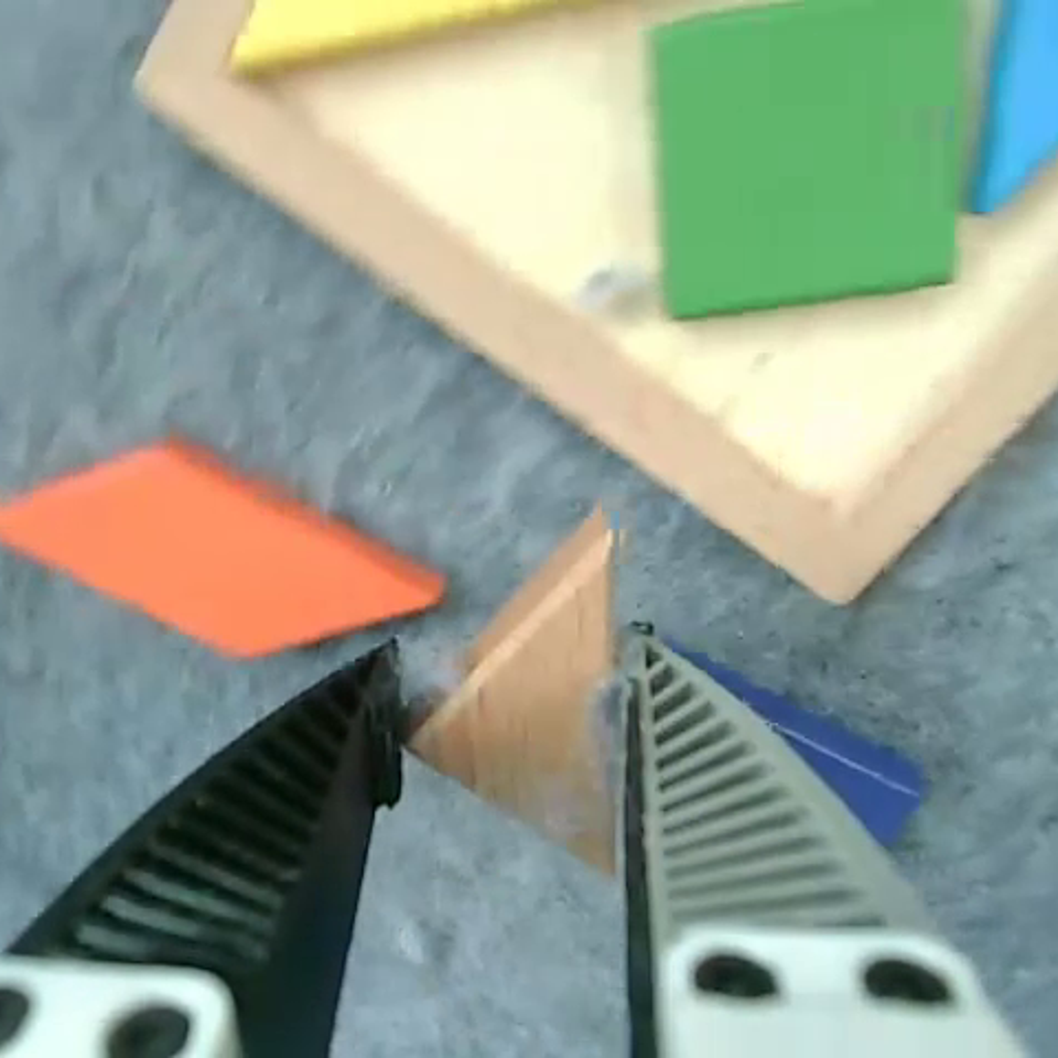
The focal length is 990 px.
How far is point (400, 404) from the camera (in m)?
0.15
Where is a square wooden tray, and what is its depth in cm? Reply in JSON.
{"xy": [472, 164], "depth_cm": 13.5}
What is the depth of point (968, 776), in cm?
15.8
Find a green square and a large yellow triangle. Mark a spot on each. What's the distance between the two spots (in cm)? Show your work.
Green square: at (805, 115), depth ~ 12.0 cm
Large yellow triangle: at (287, 31), depth ~ 12.6 cm
Offset across the image ~ 6.5 cm
Depth offset = 12.6 - 12.0 = 0.6 cm
Straight-line distance = sqrt(offset across the image**2 + depth offset**2) = sqrt(6.5**2 + 0.6**2) = 6.5 cm
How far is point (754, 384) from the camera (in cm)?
14.0
